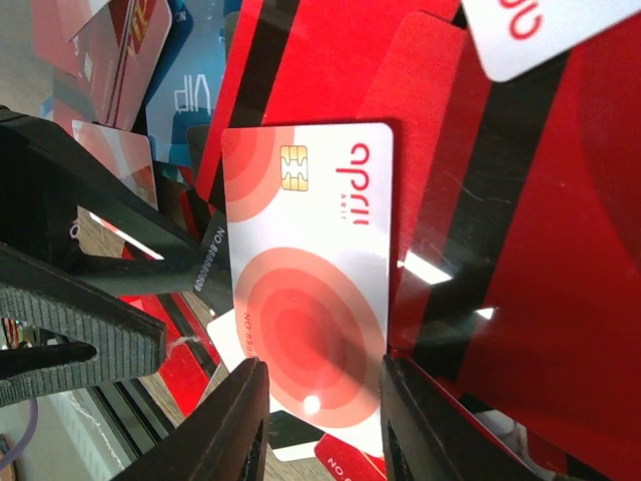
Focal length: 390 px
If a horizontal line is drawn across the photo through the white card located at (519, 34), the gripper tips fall below it.
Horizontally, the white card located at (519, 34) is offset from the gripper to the right.
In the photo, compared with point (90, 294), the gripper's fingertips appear lower.
